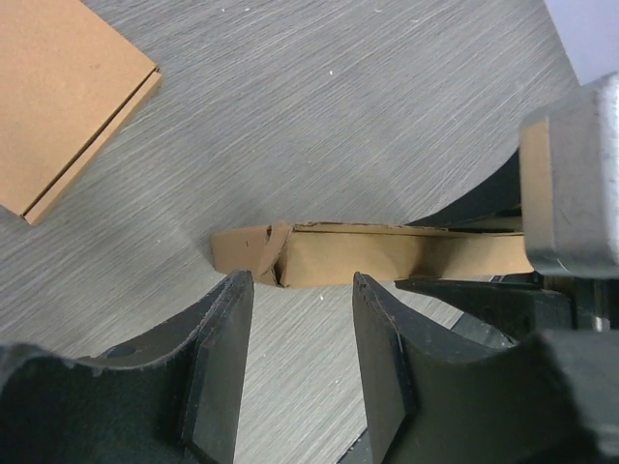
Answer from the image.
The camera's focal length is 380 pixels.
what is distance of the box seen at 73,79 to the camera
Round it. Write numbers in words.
Twenty-four centimetres.
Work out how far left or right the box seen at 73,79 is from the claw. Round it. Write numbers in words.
Fifteen centimetres to the left.
